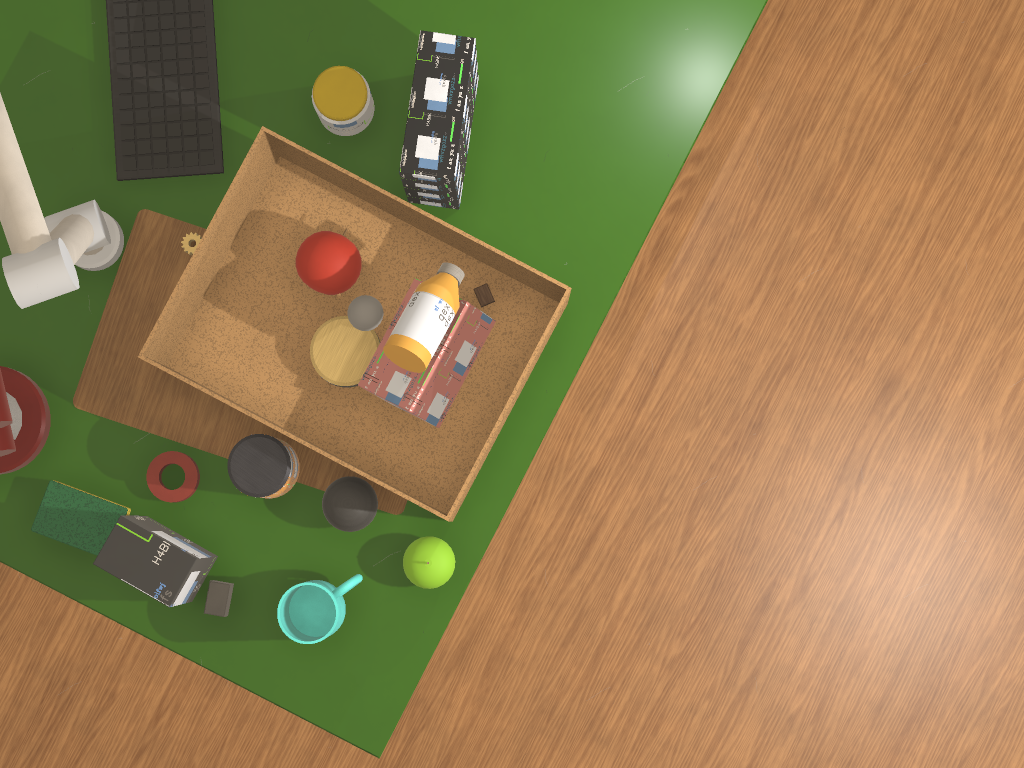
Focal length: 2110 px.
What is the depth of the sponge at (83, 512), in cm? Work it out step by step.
Real size ≈ 6.7 cm
Endpoints: (71, 545), (90, 493)
Apparent size = √((90 - 71)² + (545 - 493)²) = 55 px
Distance = focal length · real size / apparent size = 2110 · 6.7 / 55 = 257.0 cm
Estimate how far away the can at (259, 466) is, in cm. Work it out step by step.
Real size ≈ 8.6 cm
Endpoints: (228, 466), (299, 466)
Apparent size = 299 - 228 = 71 px
Distance = focal length · real size / apparent size = 2110 · 8.6 / 71 = 255.6 cm
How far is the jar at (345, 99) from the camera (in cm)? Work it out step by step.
Real size ≈ 6.7 cm
Endpoints: (317, 112), (369, 89)
Apparent size = √((369 - 317)² + (112 - 89)²) = 57 px
Distance = focal length · real size / apparent size = 2110 · 6.7 / 57 = 248.0 cm
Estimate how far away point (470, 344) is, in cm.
249.7
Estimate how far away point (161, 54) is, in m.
2.580
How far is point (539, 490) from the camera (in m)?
3.218
